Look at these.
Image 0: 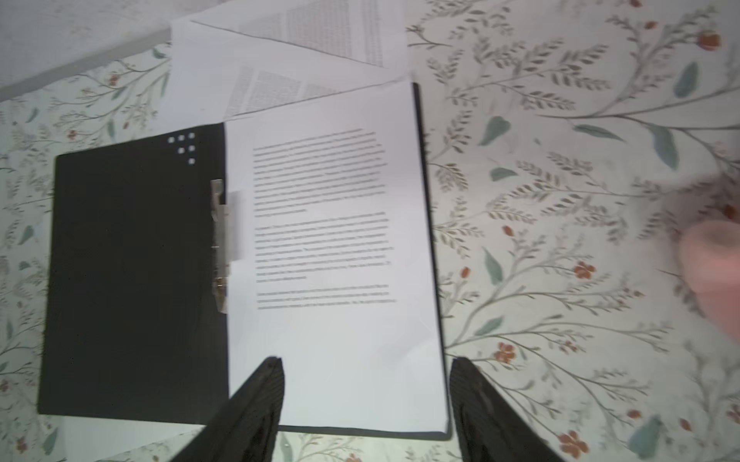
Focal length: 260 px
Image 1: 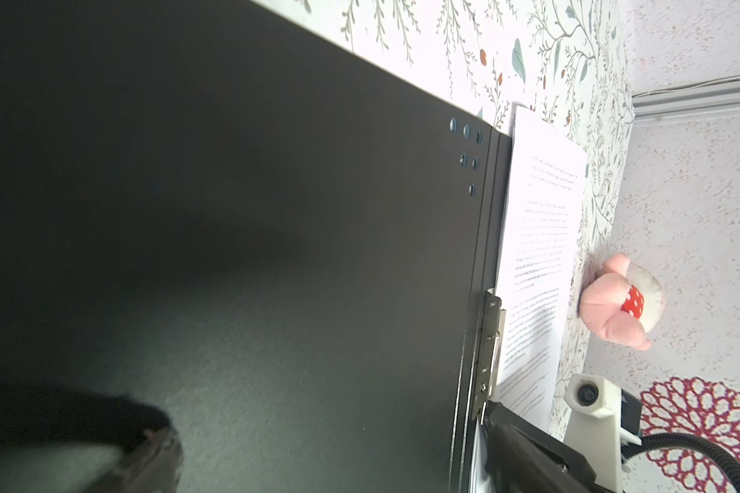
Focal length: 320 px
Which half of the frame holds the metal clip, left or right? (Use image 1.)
right
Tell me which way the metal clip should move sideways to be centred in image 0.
right
